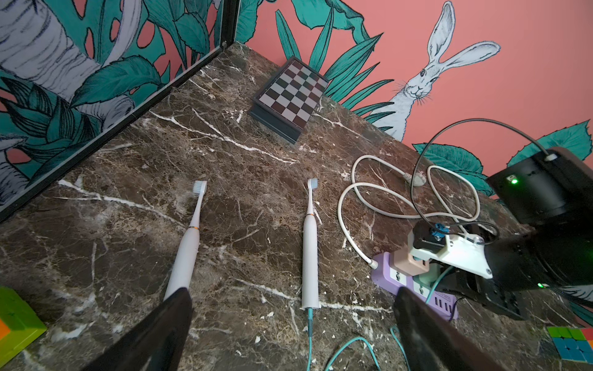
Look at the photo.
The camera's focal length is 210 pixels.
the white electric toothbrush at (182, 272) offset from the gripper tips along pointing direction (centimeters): 12
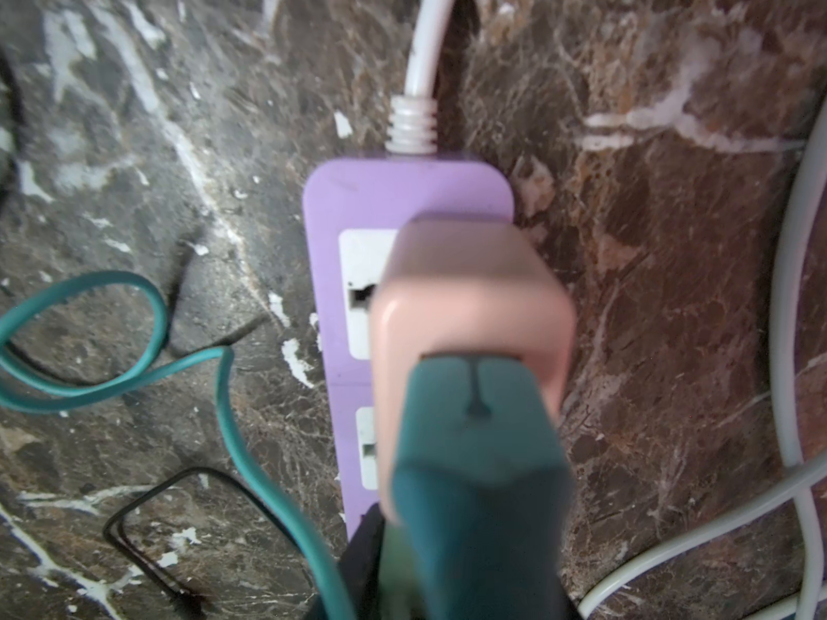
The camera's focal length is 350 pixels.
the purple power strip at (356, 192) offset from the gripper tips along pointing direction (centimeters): 2
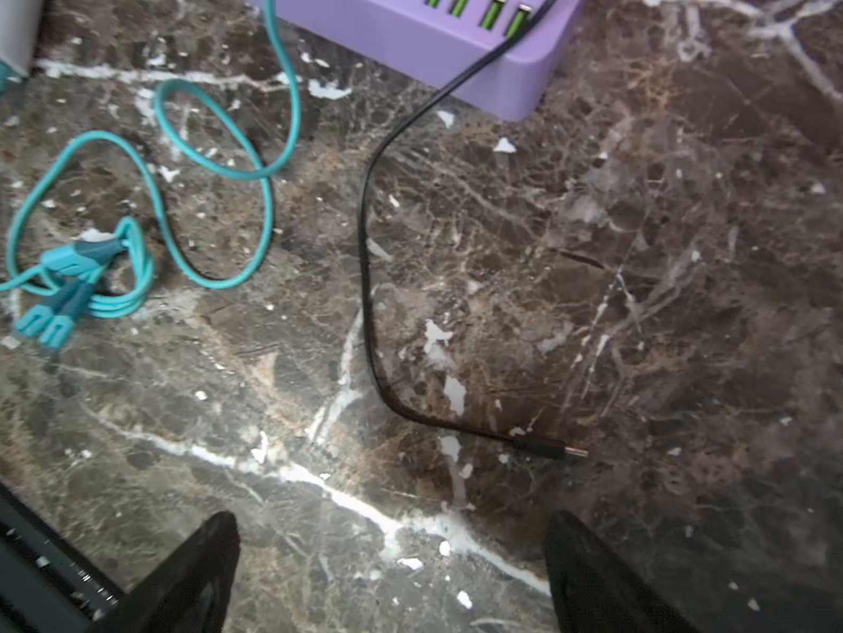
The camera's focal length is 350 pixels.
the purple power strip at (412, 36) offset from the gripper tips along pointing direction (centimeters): 10
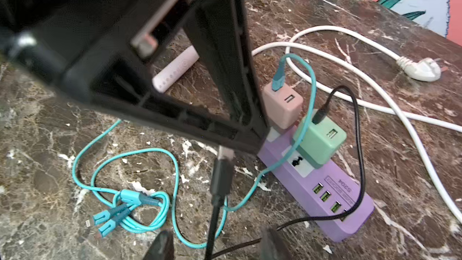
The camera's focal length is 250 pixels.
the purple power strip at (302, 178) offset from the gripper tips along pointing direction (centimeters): 13
